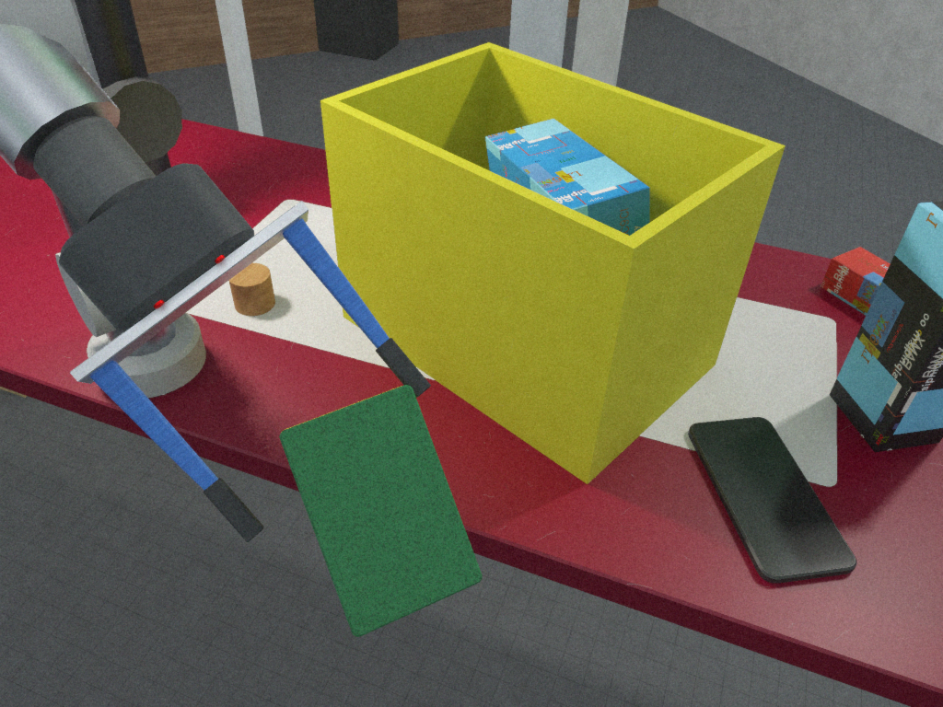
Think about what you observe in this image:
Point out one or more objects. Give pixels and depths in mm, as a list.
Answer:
- sponge [380, 508]: 362 mm

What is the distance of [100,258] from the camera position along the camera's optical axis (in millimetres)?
337

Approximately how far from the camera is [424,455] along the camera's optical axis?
369 millimetres

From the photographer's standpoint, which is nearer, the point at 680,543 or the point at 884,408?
the point at 680,543

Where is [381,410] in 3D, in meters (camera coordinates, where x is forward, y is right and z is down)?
(0.366, -0.043, 0.027)

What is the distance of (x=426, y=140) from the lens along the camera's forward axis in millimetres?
705

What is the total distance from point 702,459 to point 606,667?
0.826 m

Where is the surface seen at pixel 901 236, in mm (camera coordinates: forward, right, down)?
(2405, 1359, -372)

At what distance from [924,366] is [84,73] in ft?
1.903

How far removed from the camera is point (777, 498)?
0.584 m

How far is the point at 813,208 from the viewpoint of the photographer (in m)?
2.522

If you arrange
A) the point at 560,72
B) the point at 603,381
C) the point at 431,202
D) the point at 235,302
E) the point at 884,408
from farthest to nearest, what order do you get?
1. the point at 235,302
2. the point at 560,72
3. the point at 884,408
4. the point at 431,202
5. the point at 603,381

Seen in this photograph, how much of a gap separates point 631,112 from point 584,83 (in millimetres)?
52

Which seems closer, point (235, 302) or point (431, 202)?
point (431, 202)

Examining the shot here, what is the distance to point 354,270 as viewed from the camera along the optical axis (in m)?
0.695

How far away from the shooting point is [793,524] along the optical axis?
566 millimetres

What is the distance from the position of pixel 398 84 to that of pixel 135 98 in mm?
288

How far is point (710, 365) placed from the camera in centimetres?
70.0
